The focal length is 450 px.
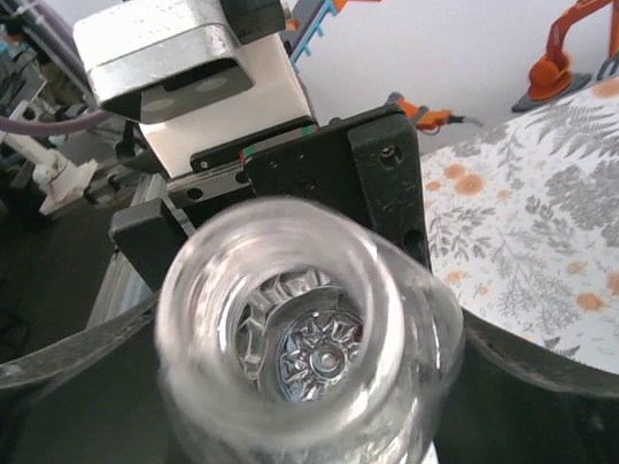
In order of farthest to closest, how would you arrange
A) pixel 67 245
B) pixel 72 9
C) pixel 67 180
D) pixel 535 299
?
pixel 67 245
pixel 67 180
pixel 72 9
pixel 535 299

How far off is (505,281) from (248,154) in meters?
0.452

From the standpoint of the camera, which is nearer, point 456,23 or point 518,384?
point 518,384

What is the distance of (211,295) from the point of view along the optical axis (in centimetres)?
10.4

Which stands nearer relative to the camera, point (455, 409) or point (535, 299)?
point (455, 409)

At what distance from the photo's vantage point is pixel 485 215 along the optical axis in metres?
0.601

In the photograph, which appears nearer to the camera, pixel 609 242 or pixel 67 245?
pixel 609 242

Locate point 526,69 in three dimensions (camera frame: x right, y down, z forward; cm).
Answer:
(34.1, -25.5, 70.8)

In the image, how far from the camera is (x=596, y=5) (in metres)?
0.642

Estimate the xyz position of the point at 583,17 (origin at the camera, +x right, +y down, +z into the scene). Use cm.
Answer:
(39.9, -31.1, 65.5)

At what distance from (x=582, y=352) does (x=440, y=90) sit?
17.85 inches

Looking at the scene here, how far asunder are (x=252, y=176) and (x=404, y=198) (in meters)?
0.055

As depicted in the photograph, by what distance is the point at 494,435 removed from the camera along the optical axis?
0.271 feet

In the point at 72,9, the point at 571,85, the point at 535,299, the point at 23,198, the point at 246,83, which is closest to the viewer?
the point at 246,83

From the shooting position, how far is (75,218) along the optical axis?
3275 millimetres

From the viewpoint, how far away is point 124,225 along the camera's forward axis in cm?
15.5

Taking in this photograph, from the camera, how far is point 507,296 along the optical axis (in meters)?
0.514

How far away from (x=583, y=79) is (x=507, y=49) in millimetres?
149

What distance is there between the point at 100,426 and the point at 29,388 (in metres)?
0.025

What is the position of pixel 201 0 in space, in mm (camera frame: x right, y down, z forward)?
(-29, -61, 118)

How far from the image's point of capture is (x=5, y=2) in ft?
1.920

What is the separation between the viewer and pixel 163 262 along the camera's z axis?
165 mm

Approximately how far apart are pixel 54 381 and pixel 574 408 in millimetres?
74
